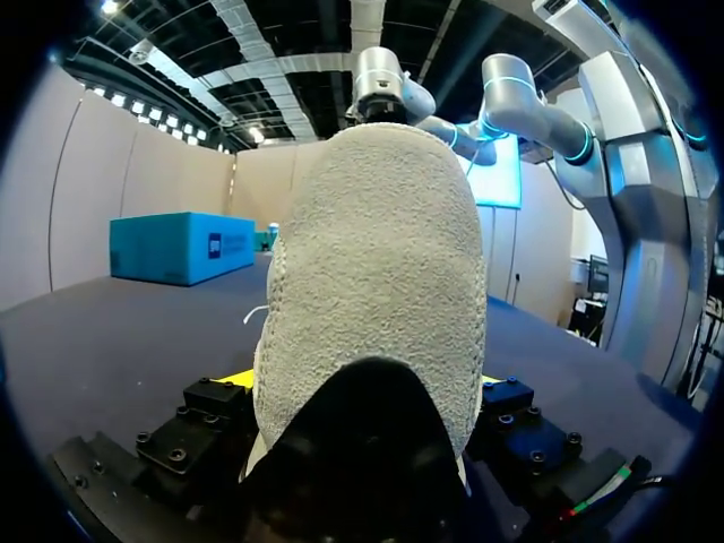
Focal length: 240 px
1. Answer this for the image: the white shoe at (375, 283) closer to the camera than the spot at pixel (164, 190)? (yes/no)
yes
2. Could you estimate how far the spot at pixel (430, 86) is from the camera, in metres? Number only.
3.19
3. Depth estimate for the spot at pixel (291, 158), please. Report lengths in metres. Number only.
2.31
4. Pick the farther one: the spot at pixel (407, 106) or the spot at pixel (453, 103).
spot at pixel (453, 103)
